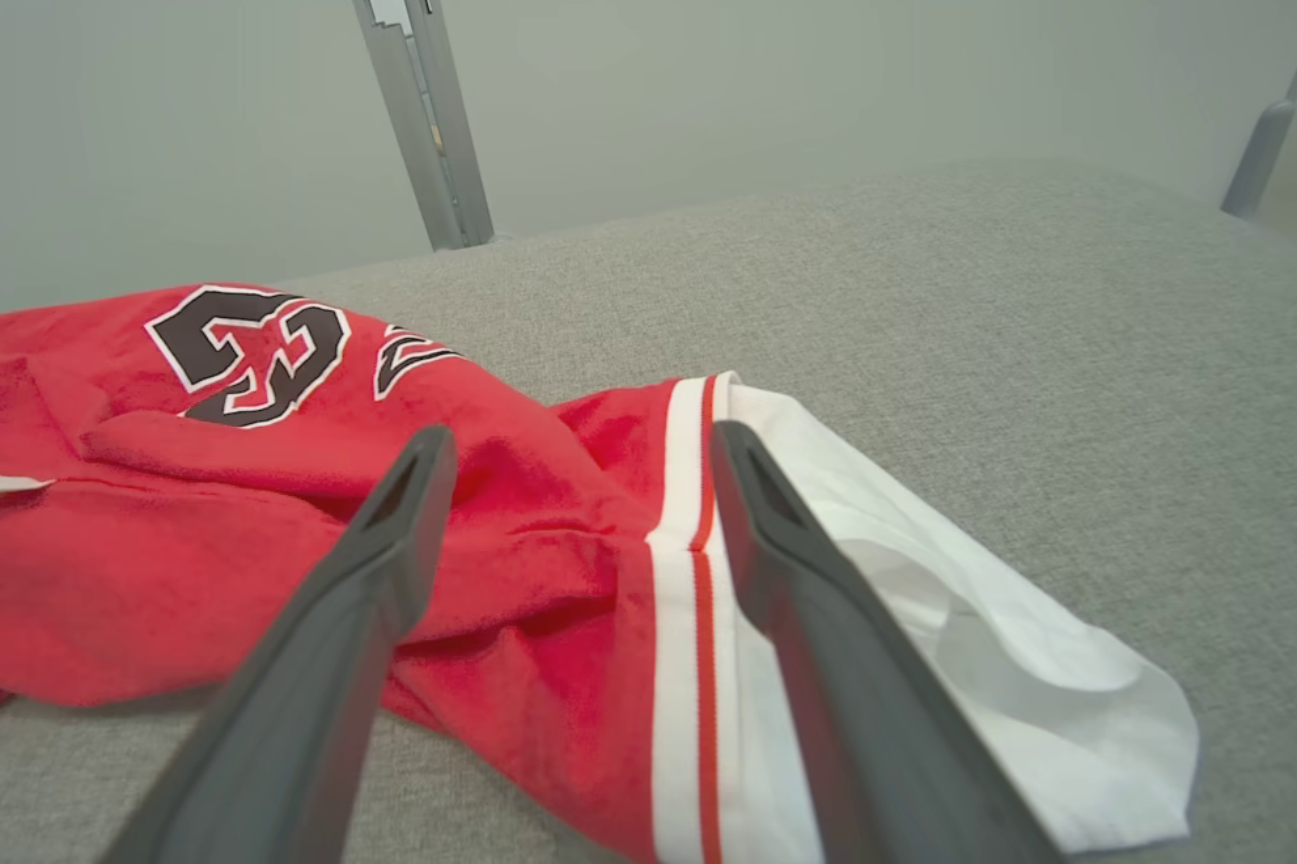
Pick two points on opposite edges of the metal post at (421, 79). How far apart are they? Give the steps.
Actual size ≈ 7.8 cm
Edge pixels: (379, 89), (456, 72)
Size in pixels = √((456 − 379)² + (89 − 72)²) = 79 px
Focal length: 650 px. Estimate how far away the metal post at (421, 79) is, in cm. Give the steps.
Depth = focal length × actual size / size in pixels = 650 × 7.8 / 79 = 64.2 cm
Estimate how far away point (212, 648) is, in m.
0.163
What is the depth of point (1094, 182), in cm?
35.9
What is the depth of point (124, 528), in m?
0.181
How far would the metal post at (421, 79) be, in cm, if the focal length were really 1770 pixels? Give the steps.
Depth = focal length × actual size / size in pixels = 1770 × 7.8 / 79 = 174.8 cm
